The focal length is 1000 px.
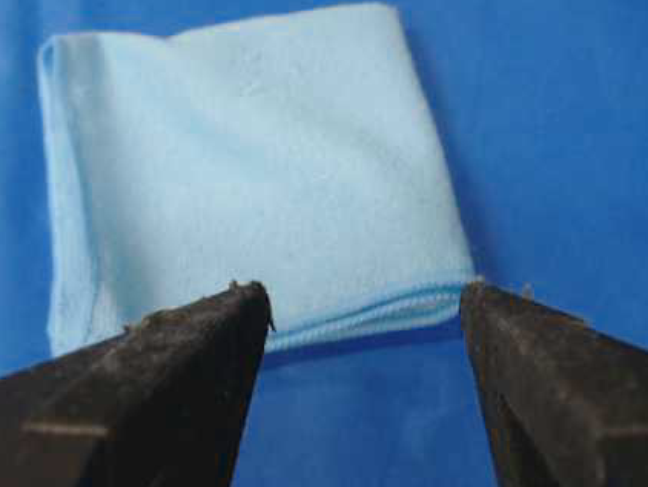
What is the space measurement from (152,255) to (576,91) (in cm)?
17.7

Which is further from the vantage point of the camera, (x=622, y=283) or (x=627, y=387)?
(x=622, y=283)

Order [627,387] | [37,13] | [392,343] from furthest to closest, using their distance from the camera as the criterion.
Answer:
[37,13], [392,343], [627,387]

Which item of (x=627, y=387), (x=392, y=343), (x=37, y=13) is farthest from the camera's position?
(x=37, y=13)

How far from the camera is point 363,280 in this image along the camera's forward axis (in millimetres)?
339

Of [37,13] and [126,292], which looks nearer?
[126,292]

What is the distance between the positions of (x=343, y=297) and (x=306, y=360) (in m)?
0.025

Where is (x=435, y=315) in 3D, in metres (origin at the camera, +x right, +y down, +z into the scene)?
(0.038, 0.024, 0.335)

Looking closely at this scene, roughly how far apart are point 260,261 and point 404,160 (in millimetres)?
66

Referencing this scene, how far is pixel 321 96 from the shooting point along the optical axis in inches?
15.39

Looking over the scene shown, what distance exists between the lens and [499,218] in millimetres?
359

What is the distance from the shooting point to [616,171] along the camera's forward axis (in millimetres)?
368

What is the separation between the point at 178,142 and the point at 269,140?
0.112ft

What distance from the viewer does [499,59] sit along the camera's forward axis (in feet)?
1.326

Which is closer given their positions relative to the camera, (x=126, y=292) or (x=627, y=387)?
(x=627, y=387)

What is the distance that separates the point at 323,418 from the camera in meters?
0.321

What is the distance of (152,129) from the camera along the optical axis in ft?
1.263

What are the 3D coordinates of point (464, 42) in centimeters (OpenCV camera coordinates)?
(5.8, -8.3, 41.0)

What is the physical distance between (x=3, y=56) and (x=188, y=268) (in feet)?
0.461

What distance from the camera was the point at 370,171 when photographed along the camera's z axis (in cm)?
36.5

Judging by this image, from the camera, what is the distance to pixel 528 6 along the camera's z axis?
42.0cm

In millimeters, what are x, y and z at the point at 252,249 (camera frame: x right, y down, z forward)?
(-25, 2, 351)

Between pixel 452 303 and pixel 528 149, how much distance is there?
3.03 inches
